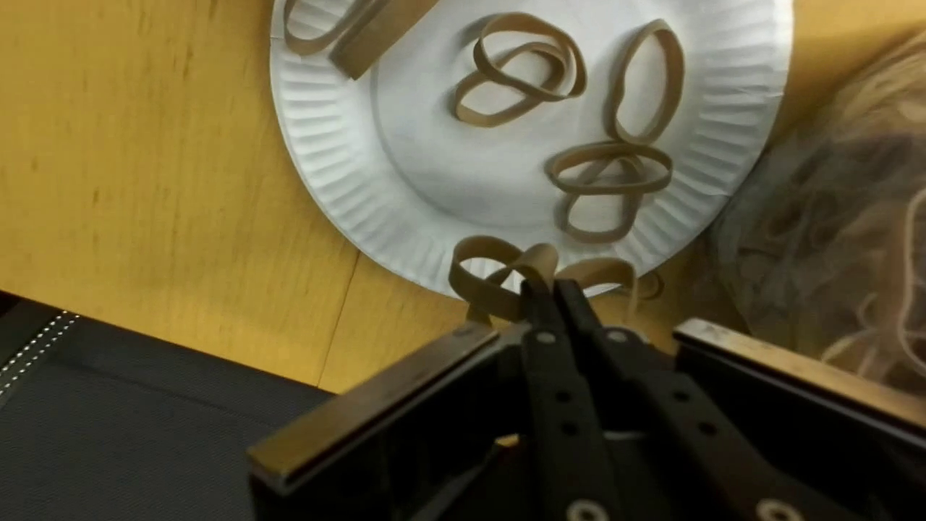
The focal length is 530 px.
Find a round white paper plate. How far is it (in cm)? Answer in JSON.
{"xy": [434, 166], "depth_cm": 27.6}
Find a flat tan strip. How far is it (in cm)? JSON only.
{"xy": [383, 36], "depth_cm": 23.4}
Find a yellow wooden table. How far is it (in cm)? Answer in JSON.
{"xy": [181, 180], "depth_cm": 30.1}
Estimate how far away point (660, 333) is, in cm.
32.9
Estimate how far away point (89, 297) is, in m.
0.364
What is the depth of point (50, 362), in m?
0.392
